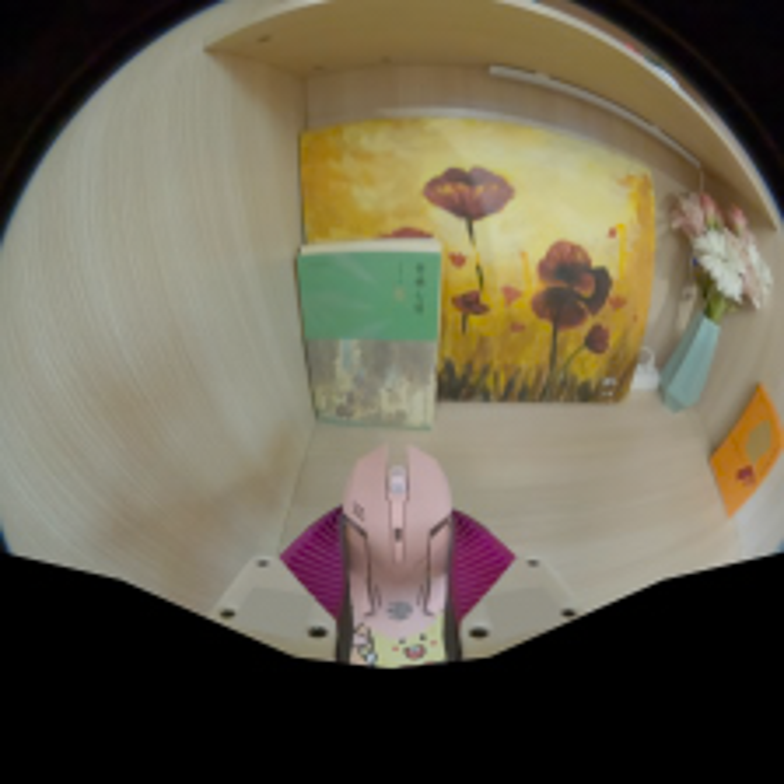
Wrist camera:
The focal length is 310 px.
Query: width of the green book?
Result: 0.160 m
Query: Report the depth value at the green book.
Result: 0.348 m
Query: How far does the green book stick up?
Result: 0.232 m
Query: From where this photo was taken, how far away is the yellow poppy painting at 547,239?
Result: 0.310 m
